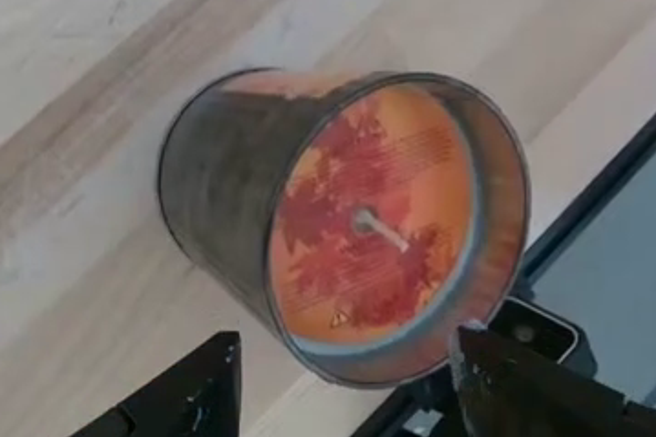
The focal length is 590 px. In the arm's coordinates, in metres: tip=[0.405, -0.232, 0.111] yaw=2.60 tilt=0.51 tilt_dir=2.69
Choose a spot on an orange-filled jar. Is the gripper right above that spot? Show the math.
Orange-filled jar: at (342, 178)
Where the gripper would land: (262, 290)
Offset right in the image: about 0.020 m
Offset up in the image: about 0.026 m
Image right, in the arm's axes = (cos(yaw), sin(yaw)) = (cos(2.60), sin(2.60)) = (-0.857, 0.516)
Image up, in the arm's axes = (-sin(yaw), cos(yaw)) = (-0.516, -0.857)
Move = offset right * image right + offset up * image up = 0.020 * (-0.857, 0.516) + 0.026 * (-0.516, -0.857) = (-0.031, -0.012) m
Goal = tip + move = (0.405, -0.232) + (-0.031, -0.012) = (0.374, -0.244) m
Length of the move = sqrt((-0.031)^2 + (-0.012)^2) = 0.033 m
Lined up (within 0.02 m)? 0.033 >= 0.02, so no
